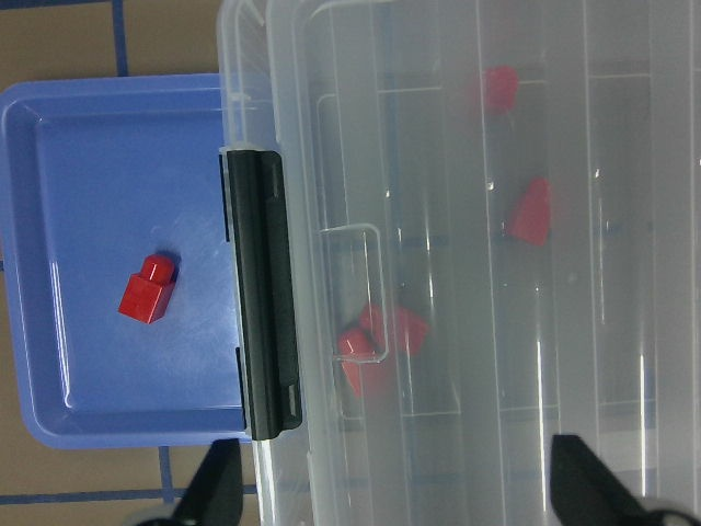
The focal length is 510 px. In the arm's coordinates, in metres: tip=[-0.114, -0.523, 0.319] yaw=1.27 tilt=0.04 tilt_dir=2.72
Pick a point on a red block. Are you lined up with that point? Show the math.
Red block: at (149, 287)
Going straight down, the gripper lands at: (368, 301)
Error right in the picture ≈ -0.193 m
Error up in the picture ≈ 0.020 m
Picture right, in the arm's axes = (cos(yaw), sin(yaw)) = (cos(1.27), sin(1.27)) = (0.296, 0.955)
Picture up, in the arm's axes = (-sin(yaw), cos(yaw)) = (-0.955, 0.296)
Move = error right · picture right + error up · picture up = -0.193 · (0.296, 0.955) + 0.020 · (-0.955, 0.296) = (-0.076, -0.178) m
Goal = tip + move = (-0.114, -0.523) + (-0.076, -0.178) = (-0.190, -0.701) m
Length of the move = √((-0.076)² + (-0.178)²) = 0.194 m
Lined up (within 0.02 m)? 0.194 ≥ 0.02, so no
